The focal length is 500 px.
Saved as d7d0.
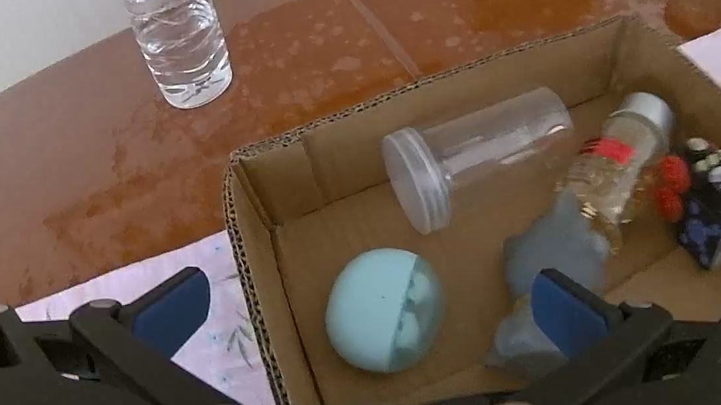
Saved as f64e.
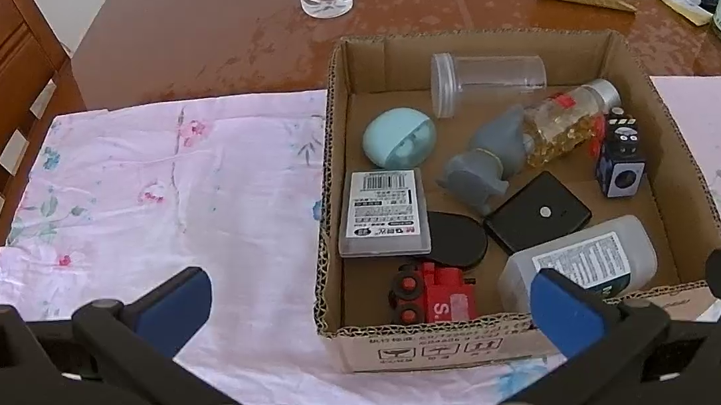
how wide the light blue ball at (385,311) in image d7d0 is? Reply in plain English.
Maybe 50mm.
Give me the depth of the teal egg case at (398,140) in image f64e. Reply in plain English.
Depth: 362mm.
